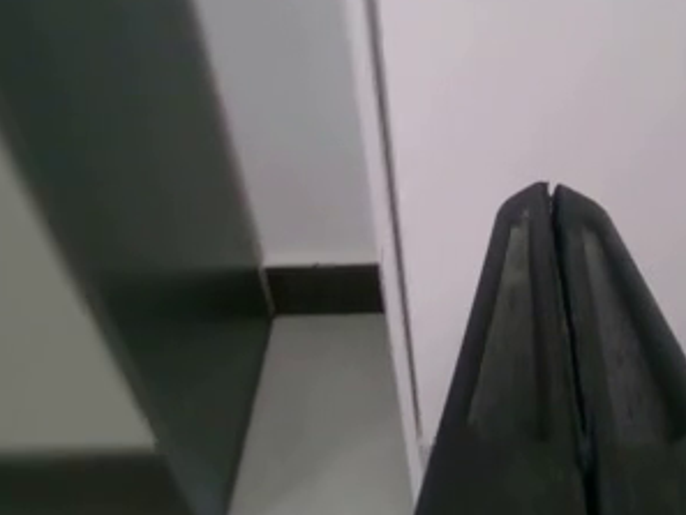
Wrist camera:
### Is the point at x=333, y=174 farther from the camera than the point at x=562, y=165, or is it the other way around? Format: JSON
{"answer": "point at x=333, y=174"}

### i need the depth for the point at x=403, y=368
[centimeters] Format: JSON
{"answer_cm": 51.2}

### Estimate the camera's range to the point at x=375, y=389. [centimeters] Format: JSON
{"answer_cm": 78.3}

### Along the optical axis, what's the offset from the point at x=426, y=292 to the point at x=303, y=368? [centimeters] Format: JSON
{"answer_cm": 35.3}

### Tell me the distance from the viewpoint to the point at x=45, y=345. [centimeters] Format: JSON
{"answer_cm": 52.8}

